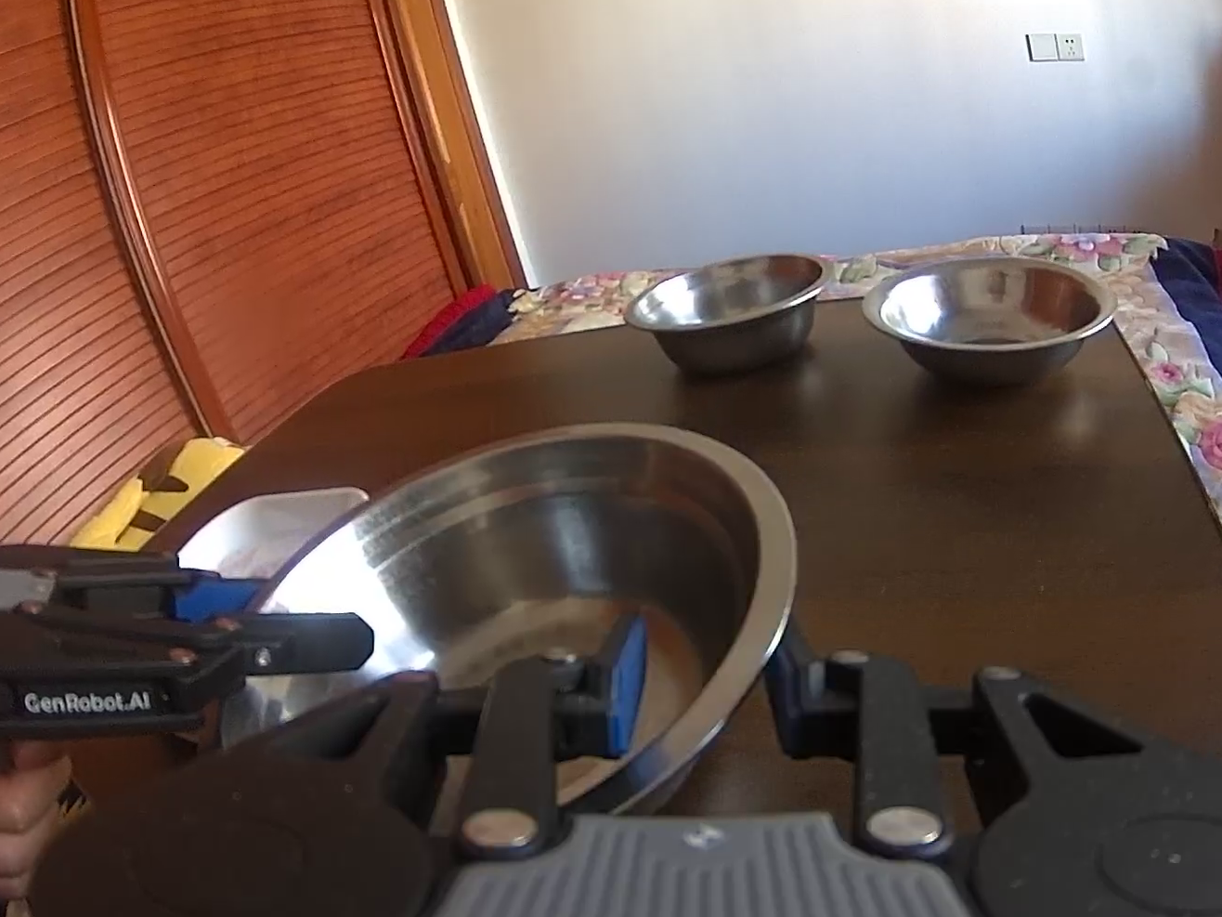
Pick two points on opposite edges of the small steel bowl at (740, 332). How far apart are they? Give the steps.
Actual size ≈ 9.3 cm
Edge pixels: (655, 336), (818, 295)
Apparent size = √((818 − 655)² + (336 − 295)²) = 168 px
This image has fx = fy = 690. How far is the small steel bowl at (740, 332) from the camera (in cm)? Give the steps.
Distance from the camera = focal length × actual size / apparent size = 690 × 9.3 / 168 = 38.2 cm
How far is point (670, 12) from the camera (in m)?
1.807
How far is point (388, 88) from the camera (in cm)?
116.5
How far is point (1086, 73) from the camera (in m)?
1.526
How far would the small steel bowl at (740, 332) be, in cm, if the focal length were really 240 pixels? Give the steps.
Distance from the camera = focal length × actual size / apparent size = 240 × 9.3 / 168 = 13.3 cm
